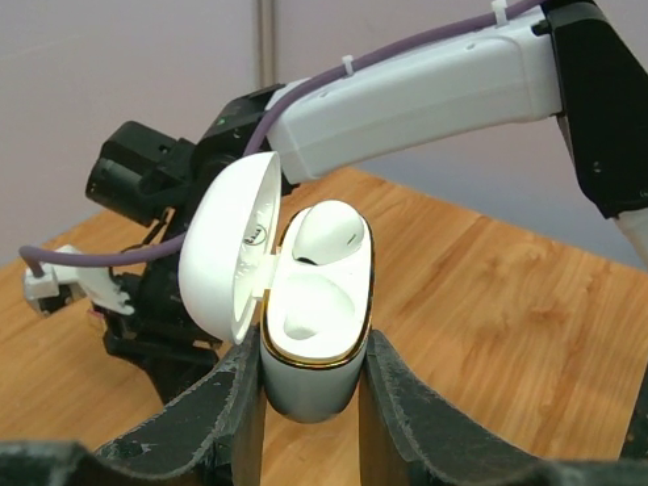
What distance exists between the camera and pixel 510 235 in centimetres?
79.5

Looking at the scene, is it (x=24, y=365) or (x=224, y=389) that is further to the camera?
(x=24, y=365)

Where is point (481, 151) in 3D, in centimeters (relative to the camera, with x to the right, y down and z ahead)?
(23.5, -13.5, 85.5)

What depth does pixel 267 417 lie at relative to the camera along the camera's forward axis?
0.538m

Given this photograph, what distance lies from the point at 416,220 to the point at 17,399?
0.545m

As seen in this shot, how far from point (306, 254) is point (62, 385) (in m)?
0.522

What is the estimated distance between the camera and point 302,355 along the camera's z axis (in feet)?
0.360

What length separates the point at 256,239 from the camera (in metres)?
0.129

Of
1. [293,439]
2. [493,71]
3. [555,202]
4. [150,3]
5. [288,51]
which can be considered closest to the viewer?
[493,71]

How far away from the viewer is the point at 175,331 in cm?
45.6

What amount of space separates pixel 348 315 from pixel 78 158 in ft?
2.375

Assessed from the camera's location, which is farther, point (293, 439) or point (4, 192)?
point (4, 192)

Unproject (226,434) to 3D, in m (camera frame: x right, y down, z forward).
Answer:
(-0.014, 0.028, 0.080)

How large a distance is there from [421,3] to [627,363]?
53.7cm

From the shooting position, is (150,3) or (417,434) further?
(150,3)

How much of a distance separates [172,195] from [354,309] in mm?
330

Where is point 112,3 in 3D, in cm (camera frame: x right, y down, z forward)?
(-26.3, -29.8, 71.6)

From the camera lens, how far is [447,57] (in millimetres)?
338

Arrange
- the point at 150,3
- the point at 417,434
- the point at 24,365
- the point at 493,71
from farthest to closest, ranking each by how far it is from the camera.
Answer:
1. the point at 150,3
2. the point at 24,365
3. the point at 493,71
4. the point at 417,434

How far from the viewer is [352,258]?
12.9 cm

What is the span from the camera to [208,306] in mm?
106

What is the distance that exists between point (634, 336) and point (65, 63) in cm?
74.3

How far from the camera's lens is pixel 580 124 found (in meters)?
0.323
